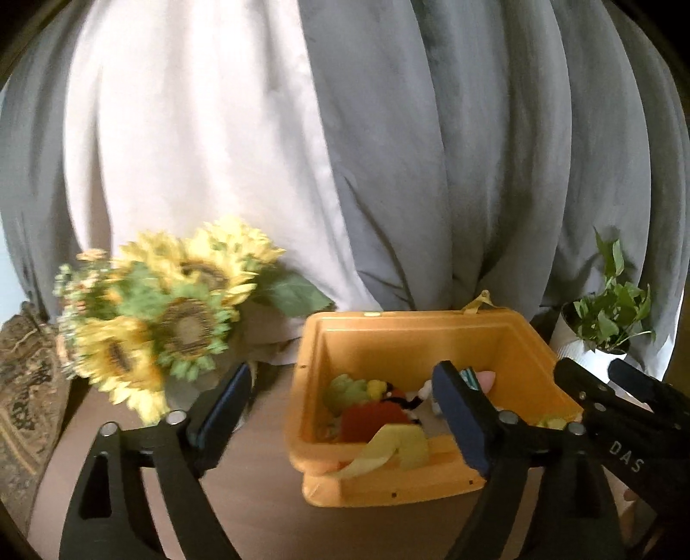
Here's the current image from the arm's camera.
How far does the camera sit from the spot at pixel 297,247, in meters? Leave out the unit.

0.333

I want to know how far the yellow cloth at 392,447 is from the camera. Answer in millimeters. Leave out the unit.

159

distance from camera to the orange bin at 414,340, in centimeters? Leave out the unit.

32.5

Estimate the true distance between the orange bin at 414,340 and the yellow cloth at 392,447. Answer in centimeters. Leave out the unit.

18.1

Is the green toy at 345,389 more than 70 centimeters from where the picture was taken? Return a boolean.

False

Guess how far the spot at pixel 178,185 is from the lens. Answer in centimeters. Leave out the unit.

28.2

